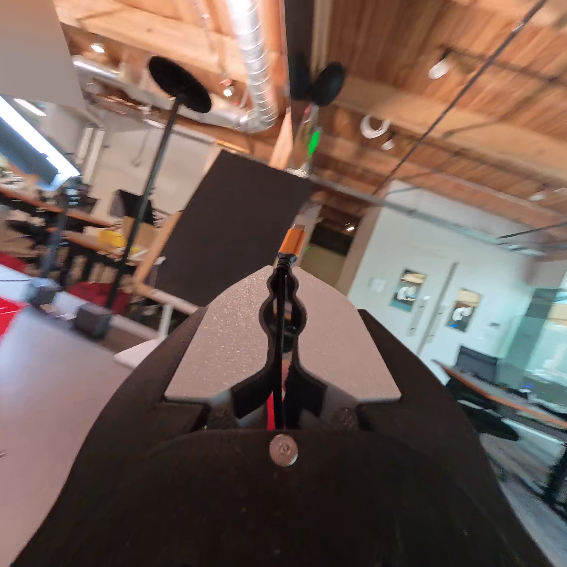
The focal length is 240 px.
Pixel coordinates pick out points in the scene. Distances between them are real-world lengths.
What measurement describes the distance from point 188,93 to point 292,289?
198.3cm

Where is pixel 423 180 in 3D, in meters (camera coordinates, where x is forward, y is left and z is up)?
(4.001, -2.307, 1.695)

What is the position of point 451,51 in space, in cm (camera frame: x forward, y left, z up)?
(218.9, -151.1, 208.9)

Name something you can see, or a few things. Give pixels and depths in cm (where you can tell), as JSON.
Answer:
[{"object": "black cable", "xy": [280, 339]}, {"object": "orange-shelled usb-c plug", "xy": [292, 243], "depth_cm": 14.4}]

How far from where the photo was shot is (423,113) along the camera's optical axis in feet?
9.116

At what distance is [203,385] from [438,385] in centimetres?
6.5

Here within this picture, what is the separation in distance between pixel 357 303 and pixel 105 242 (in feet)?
13.402

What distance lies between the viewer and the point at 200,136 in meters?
4.656

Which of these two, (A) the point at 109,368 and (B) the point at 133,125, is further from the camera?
(B) the point at 133,125

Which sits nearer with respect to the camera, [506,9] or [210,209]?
[210,209]

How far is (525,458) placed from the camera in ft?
9.251

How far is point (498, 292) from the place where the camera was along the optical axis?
4.582m

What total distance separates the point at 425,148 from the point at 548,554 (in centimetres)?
420.5

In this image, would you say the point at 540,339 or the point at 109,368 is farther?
the point at 540,339

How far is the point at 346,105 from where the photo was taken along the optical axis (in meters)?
2.897

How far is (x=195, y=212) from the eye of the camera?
63.8 cm

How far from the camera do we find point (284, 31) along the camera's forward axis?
146.5cm

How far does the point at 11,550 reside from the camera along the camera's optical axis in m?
0.210
